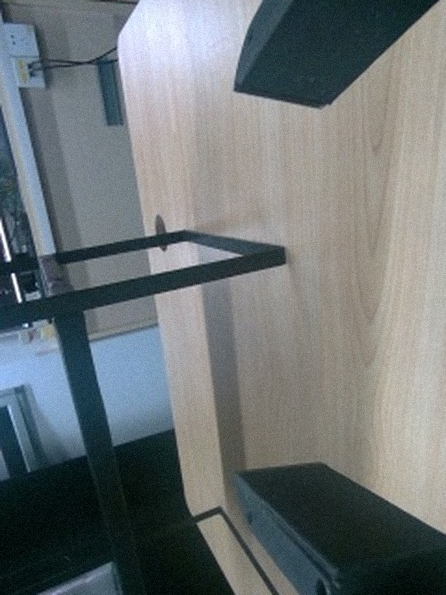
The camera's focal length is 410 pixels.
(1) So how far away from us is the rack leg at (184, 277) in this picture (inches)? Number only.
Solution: 8.6
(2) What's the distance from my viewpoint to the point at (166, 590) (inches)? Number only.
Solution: 50.8
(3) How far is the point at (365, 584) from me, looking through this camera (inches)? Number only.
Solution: 2.2
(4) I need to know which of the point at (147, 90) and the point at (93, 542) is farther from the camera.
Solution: point at (93, 542)
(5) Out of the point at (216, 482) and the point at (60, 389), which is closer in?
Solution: point at (216, 482)
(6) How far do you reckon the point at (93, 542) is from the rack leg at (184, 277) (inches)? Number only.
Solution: 66.5
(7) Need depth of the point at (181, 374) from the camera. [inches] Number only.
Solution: 22.2
